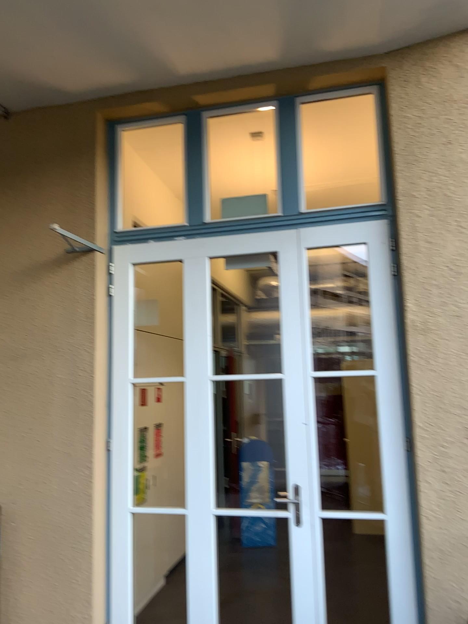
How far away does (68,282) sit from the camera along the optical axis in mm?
3359

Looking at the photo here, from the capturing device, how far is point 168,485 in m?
4.72

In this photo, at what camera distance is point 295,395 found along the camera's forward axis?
3.02 meters

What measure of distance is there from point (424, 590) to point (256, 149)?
3280mm

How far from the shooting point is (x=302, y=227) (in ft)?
10.4

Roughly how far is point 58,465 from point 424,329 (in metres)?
2.31

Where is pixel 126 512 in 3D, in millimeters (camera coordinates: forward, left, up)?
(3154, 646, -1256)

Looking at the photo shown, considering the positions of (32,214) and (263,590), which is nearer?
(32,214)

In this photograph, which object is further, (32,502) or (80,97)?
(80,97)

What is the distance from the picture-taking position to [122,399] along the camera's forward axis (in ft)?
10.6

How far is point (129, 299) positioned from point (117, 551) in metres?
1.54

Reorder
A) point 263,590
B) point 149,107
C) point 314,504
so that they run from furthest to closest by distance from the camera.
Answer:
point 263,590 > point 149,107 > point 314,504

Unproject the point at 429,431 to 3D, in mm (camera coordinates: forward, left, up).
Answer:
(2732, -1032, -664)

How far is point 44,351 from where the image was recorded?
333 centimetres

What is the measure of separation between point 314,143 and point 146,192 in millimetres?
1410

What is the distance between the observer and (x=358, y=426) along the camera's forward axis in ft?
9.78

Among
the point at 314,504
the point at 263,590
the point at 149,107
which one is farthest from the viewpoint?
the point at 263,590

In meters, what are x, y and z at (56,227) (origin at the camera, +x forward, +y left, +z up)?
(3.43, 1.17, 0.52)

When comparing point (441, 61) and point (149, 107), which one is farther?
point (149, 107)

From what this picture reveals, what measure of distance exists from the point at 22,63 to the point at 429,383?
9.54ft

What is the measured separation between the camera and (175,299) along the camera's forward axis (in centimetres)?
405

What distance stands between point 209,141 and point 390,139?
5.06ft

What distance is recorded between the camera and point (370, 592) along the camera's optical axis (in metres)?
4.02
